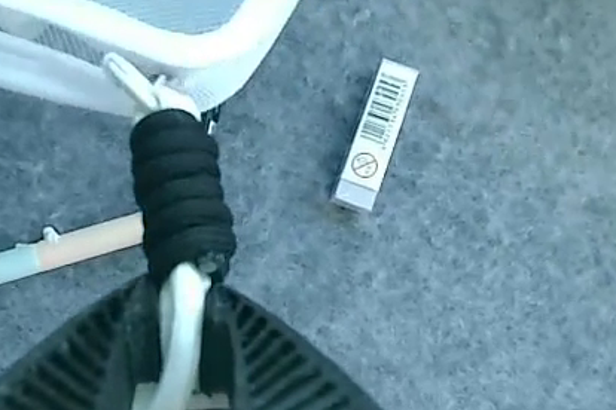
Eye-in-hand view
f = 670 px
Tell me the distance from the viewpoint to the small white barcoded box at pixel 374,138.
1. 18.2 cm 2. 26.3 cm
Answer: 2.
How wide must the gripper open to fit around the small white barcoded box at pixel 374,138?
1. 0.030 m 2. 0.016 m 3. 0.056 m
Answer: 2.
